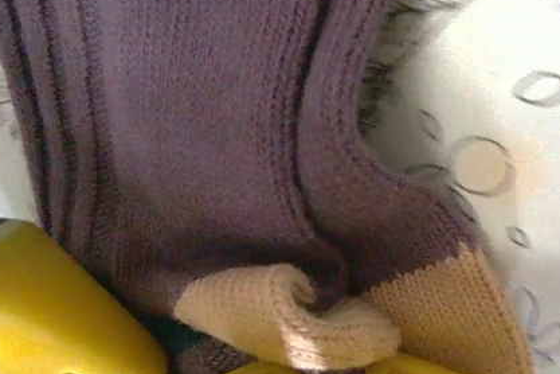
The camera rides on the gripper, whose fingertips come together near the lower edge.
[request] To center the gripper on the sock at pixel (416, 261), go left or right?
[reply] right
